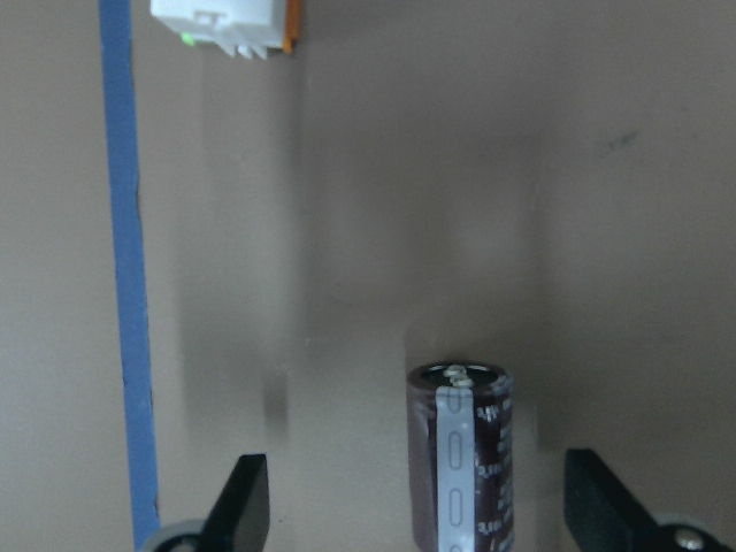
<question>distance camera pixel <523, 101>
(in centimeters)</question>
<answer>It's 15.8 cm away.</answer>
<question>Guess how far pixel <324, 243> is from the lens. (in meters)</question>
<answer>The camera is 0.167 m from pixel <324, 243>.</answer>
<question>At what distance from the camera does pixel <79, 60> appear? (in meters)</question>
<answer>Its depth is about 0.164 m.</answer>
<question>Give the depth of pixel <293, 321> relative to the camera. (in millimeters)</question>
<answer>Looks like 171 mm.</answer>
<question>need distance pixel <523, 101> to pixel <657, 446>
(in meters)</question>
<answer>Roughly 0.116 m in a straight line.</answer>
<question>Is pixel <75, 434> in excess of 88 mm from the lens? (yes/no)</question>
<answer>Yes</answer>
